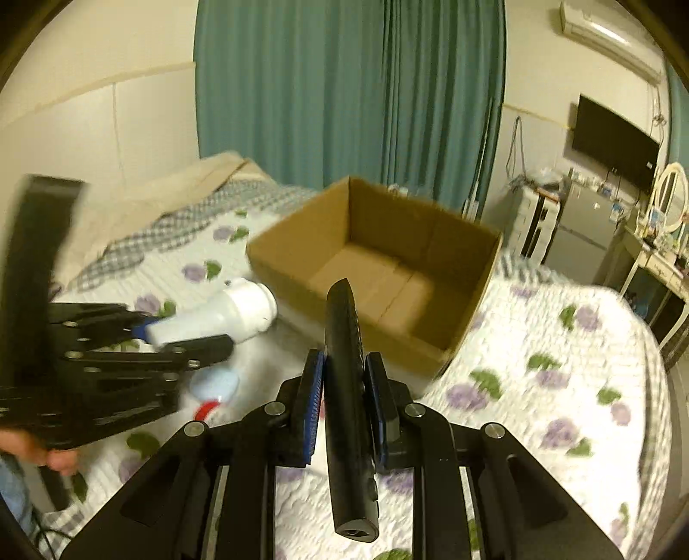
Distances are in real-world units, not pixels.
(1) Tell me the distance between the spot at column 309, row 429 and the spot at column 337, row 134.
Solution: It's about 176.5 centimeters.
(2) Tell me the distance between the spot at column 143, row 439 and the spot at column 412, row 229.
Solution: It's about 39.7 centimeters.
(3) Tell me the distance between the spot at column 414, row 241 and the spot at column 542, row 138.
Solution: It's about 182.8 centimeters.
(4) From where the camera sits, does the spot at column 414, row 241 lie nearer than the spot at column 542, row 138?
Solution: yes
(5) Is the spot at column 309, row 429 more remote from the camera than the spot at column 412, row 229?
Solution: no
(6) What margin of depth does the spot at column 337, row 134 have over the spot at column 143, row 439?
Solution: 133.1 centimeters farther.
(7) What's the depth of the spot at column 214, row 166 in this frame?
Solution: 67.6 centimeters, roughly.
